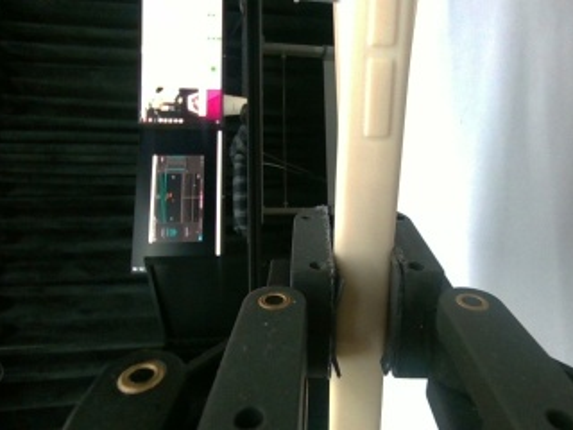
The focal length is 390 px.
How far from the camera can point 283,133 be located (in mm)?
2109

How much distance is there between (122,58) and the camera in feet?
7.598

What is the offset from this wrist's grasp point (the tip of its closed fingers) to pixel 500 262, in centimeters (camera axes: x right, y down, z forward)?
(8.8, 1.6, 7.2)

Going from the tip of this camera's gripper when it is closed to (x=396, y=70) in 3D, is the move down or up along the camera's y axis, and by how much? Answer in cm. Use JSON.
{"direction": "up", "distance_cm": 3.5}

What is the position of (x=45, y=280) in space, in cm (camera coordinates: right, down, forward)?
(-128.9, 35.2, 217.8)

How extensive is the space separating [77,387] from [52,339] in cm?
28.9

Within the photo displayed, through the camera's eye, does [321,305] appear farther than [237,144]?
No

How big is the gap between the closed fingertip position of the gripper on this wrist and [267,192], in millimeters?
1975

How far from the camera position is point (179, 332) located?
165.4cm

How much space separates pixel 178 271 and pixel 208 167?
507mm

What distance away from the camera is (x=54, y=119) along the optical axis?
2257 mm

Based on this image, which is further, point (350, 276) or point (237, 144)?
point (237, 144)

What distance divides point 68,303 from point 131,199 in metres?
0.643

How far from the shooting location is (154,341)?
7.093 feet

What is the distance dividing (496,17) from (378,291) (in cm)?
17.7

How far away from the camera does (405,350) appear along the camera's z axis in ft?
0.254

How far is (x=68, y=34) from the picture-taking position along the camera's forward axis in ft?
7.586

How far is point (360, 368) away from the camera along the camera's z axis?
8.5cm

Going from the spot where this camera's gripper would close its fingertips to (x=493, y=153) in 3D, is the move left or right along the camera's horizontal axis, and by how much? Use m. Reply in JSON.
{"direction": "right", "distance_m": 0.087}

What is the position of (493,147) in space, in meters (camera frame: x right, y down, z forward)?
(0.105, -0.034, 0.189)

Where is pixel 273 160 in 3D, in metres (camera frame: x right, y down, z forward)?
(-0.068, -0.293, 2.099)

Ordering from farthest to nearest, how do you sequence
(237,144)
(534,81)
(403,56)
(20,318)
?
1. (20,318)
2. (237,144)
3. (534,81)
4. (403,56)

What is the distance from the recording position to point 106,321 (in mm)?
2166

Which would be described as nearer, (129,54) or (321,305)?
(321,305)

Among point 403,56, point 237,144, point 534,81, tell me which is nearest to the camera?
point 403,56

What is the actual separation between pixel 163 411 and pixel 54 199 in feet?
8.207

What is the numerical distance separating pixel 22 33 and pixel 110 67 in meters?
0.515
